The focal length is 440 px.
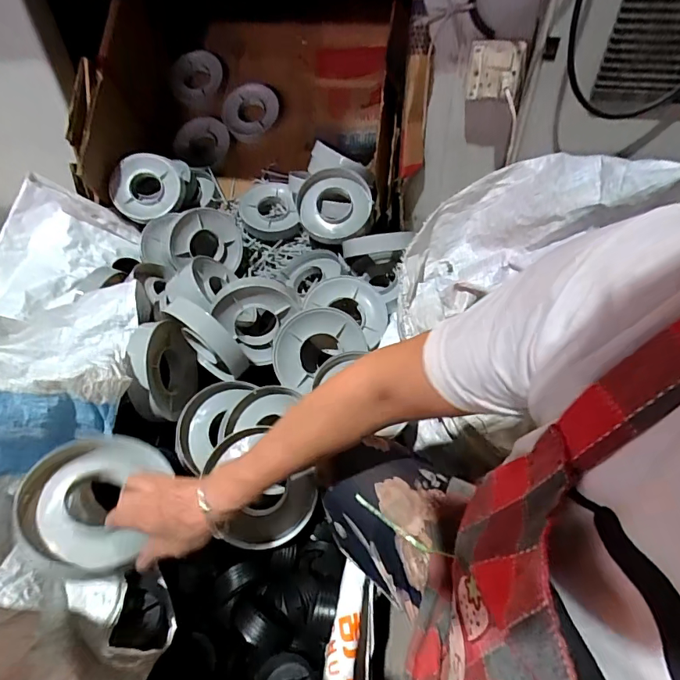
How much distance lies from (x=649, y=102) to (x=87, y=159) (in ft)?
3.461

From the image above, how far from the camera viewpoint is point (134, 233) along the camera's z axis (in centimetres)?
113.3

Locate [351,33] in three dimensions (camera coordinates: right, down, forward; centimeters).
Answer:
(2.8, -76.8, 110.8)

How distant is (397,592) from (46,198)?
43.05 inches

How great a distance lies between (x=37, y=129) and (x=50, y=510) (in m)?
1.193

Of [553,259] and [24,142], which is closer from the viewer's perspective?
[553,259]

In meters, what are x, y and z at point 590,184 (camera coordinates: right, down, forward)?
(0.370, -0.229, 0.654)

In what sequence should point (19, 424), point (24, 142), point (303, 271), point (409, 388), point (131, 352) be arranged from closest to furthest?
1. point (409, 388)
2. point (19, 424)
3. point (131, 352)
4. point (303, 271)
5. point (24, 142)

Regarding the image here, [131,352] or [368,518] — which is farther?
[131,352]

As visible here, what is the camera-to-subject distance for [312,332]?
736 millimetres

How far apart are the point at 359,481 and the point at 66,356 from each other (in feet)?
1.633

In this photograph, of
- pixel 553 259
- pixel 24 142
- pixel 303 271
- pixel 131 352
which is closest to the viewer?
pixel 553 259

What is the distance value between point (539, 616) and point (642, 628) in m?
0.037

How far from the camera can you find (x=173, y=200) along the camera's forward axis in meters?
1.123

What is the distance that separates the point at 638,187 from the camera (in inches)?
23.64

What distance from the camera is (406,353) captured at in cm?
39.8

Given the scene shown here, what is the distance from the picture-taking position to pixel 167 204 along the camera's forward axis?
1.119 meters

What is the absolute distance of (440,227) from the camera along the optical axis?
81.7 centimetres

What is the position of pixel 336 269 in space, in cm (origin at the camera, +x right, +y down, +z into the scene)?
(-0.8, -15.8, 98.8)

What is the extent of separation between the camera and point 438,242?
2.734ft

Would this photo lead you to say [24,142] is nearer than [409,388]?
No

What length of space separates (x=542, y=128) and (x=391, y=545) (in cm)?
93.1

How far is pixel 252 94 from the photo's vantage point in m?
1.295
